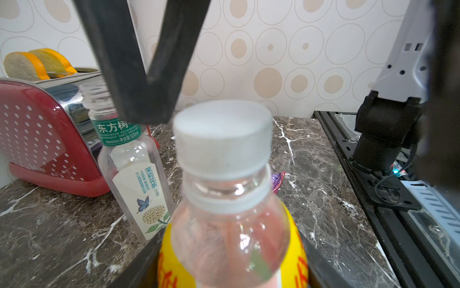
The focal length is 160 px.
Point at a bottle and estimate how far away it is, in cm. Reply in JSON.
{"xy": [128, 158], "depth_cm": 17.3}
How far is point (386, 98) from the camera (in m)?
0.260
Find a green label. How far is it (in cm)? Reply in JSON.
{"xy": [117, 132], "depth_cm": 16.3}
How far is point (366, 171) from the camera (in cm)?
31.8
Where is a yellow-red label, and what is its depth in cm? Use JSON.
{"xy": [175, 277], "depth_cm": 6.2}
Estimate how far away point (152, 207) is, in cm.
20.9
